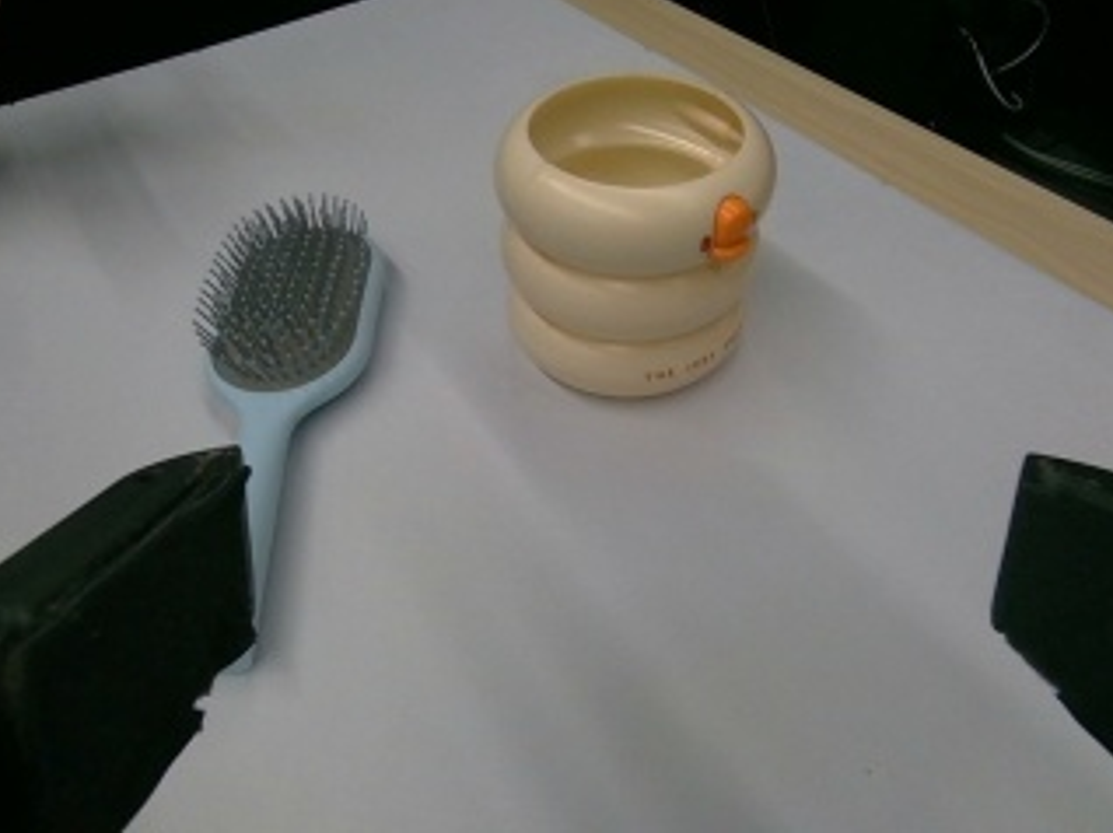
Query: will need to grip the cream ribbed holder, how wide is it
Reply in plain English.
Result: 9.4 cm
Query: What's the depth to the cream ribbed holder? Reply in plain English.
Result: 32.5 cm, roughly.
Query: the depth at the brush? Reply in plain English.
Result: 33.4 cm, roughly.
